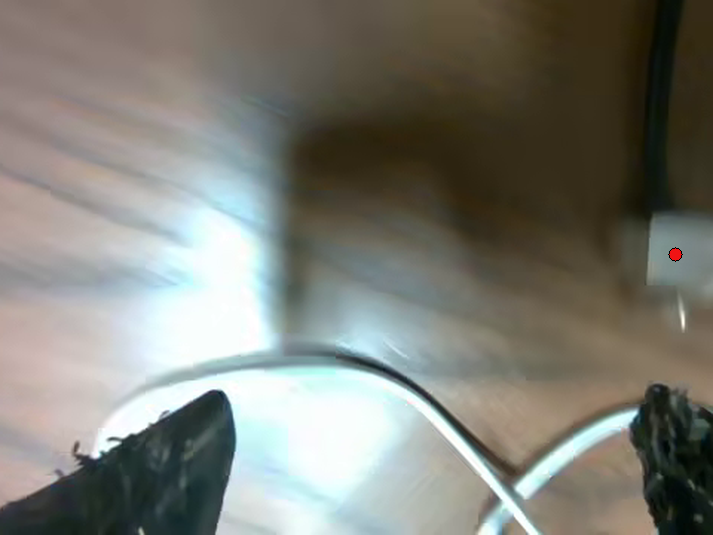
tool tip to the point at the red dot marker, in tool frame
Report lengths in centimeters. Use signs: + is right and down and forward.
5.8, -2.7, 3.2
